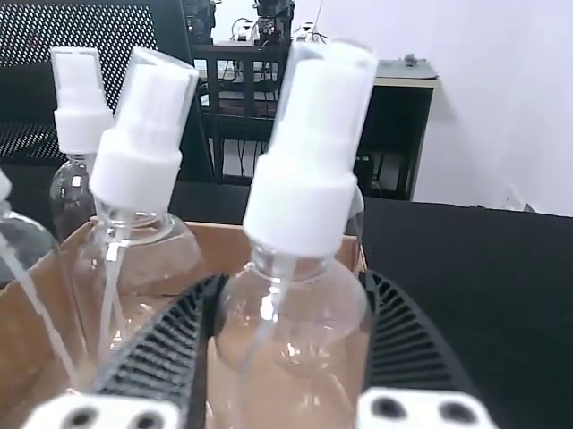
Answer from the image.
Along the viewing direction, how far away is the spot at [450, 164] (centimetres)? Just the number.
179.8
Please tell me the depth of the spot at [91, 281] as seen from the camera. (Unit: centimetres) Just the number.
13.2
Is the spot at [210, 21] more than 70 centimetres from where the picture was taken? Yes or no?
yes
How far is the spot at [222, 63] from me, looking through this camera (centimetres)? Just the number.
140.3
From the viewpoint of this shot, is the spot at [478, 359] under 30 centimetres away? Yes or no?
yes
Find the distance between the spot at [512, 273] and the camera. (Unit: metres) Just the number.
0.274
